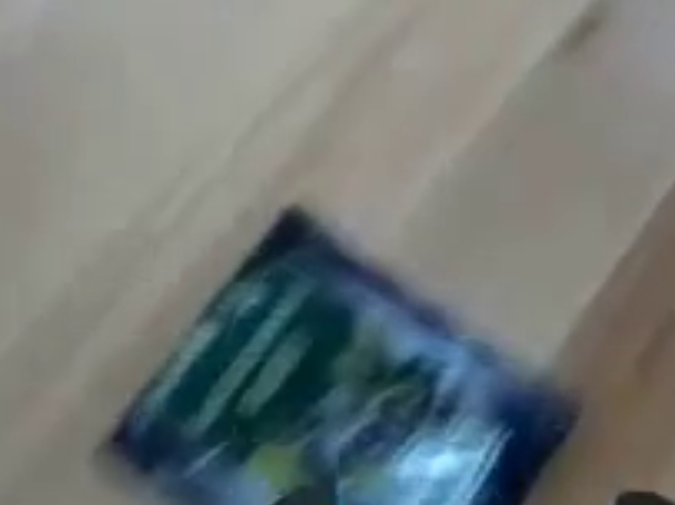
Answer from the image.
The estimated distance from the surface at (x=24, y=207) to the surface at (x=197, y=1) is 63 millimeters.
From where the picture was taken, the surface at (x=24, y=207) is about 225 millimeters away.
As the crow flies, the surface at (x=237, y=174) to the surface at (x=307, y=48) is 37 millimeters.
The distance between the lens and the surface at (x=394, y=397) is 222 millimeters.
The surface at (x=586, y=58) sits 267 millimeters from the camera.
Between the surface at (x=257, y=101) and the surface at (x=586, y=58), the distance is 83 millimeters.
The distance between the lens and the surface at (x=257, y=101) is 245 millimeters.
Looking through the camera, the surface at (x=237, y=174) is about 237 millimeters away.
